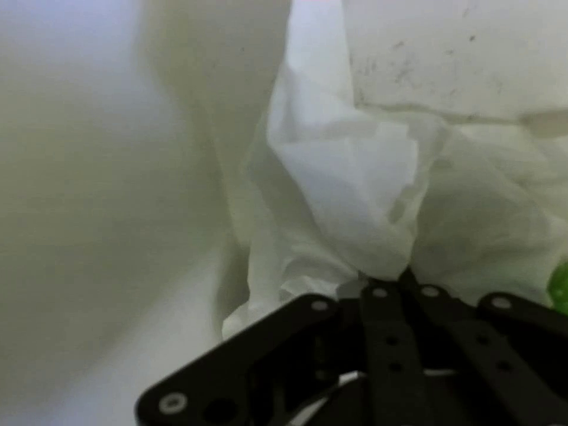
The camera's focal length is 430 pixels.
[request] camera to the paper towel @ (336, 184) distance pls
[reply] 137 millimeters, roughly.
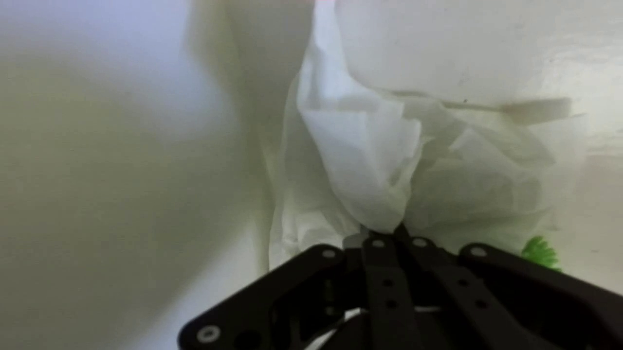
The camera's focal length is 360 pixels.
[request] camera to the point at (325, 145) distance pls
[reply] 144 millimeters, roughly.
